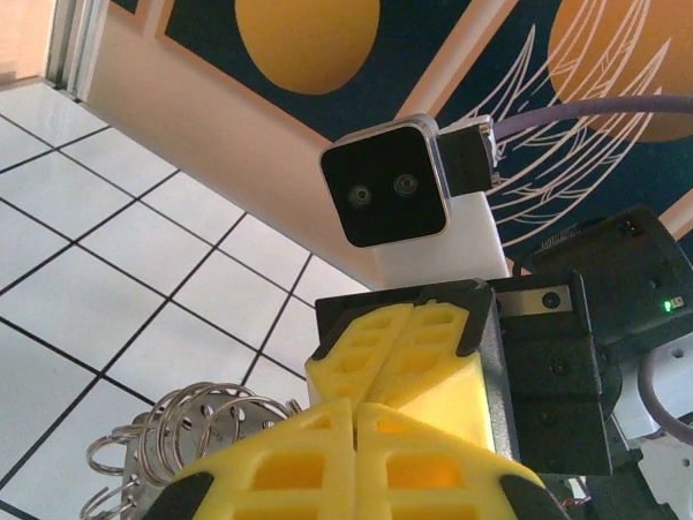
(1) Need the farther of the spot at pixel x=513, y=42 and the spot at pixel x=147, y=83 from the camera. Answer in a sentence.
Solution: The spot at pixel x=147, y=83 is further.
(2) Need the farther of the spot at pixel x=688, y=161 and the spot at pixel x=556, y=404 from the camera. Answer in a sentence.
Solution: The spot at pixel x=688, y=161 is further.
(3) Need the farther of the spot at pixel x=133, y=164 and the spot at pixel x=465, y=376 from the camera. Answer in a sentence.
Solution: The spot at pixel x=133, y=164 is further.
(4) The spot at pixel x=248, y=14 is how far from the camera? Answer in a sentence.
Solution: I'd say 551 mm.
